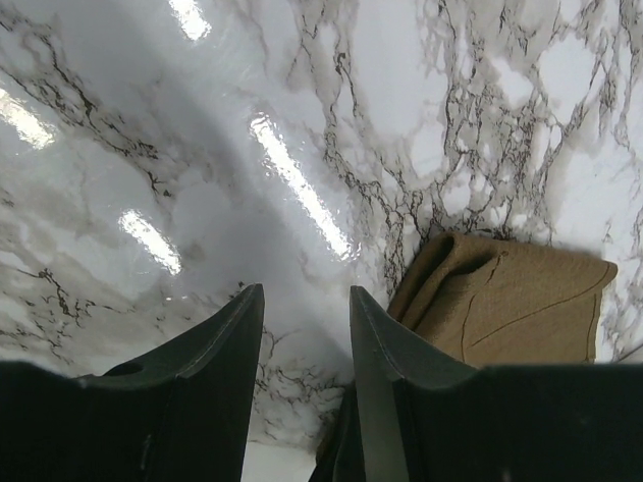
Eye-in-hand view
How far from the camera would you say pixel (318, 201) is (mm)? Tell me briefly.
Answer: The distance between the lens and pixel (318, 201) is 217 millimetres.
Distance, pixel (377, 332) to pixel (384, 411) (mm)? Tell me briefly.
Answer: The straight-line distance between pixel (377, 332) and pixel (384, 411) is 31 millimetres.
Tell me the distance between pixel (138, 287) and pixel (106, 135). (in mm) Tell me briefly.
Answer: From pixel (138, 287) to pixel (106, 135) it is 77 millimetres.
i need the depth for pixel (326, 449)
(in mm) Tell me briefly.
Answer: The photo places pixel (326, 449) at a depth of 289 millimetres.
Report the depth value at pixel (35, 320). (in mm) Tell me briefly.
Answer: Pixel (35, 320) lies at roughly 188 millimetres from the camera.
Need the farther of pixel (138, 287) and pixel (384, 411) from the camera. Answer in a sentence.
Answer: Between pixel (384, 411) and pixel (138, 287), the one that lies farther from the camera is pixel (138, 287).
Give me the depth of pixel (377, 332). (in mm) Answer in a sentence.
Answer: In this image, the depth of pixel (377, 332) is roughly 97 millimetres.
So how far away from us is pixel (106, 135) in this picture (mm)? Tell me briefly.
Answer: The depth of pixel (106, 135) is 164 millimetres.
